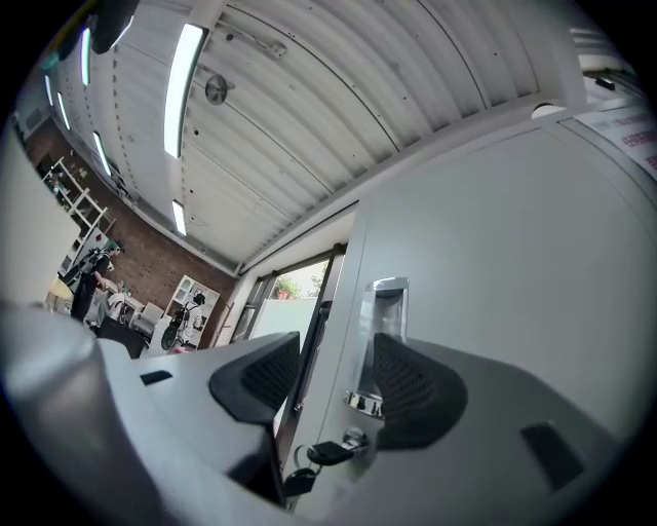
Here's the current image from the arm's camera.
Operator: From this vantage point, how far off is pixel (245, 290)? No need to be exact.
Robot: Around 344 cm.
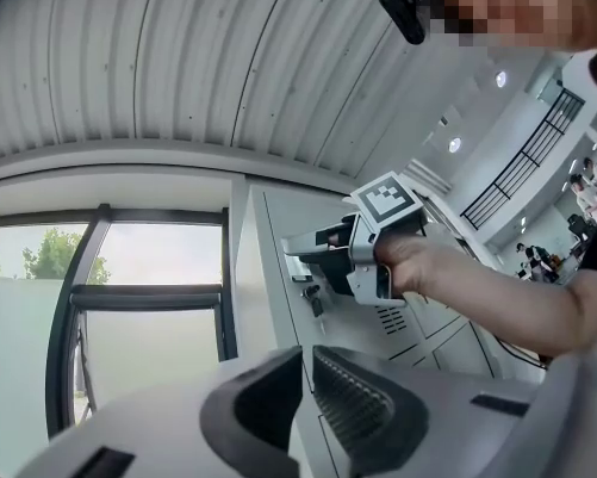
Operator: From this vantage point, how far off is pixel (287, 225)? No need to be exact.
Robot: Around 39 cm.
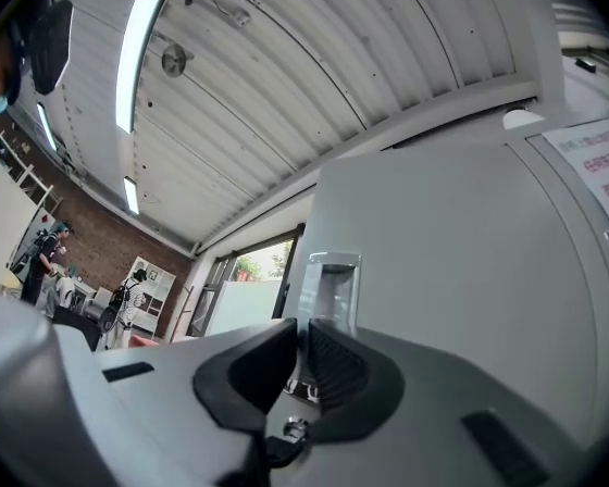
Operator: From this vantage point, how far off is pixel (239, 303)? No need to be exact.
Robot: Around 201 cm.
